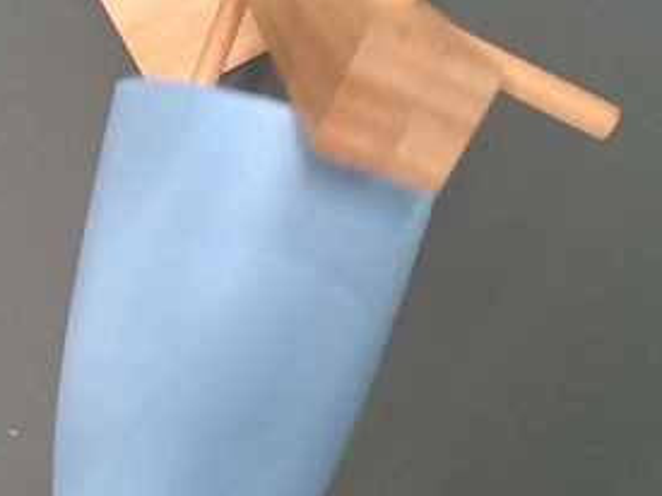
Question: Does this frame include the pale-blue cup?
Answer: Yes.

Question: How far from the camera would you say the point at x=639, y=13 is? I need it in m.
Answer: 0.525 m.

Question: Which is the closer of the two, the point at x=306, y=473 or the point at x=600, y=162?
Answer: The point at x=306, y=473.

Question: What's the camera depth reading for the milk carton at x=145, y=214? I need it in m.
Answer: Not found.

